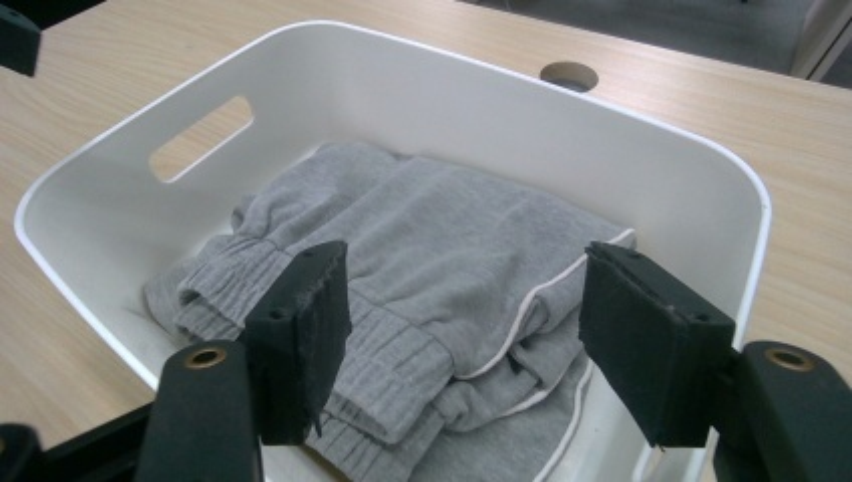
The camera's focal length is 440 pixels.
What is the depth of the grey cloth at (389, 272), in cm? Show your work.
Physical size ≈ 18.2 cm
Edge pixels: (276, 181), (538, 394)
Size in the image = √((538 - 276)² + (394 - 181)²) = 338 px
Distance = focal length × physical size / size in the image = 440 × 18.2 / 338 = 23.7 cm
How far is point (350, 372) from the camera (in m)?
0.182
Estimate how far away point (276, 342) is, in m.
0.068
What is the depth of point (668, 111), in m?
0.350
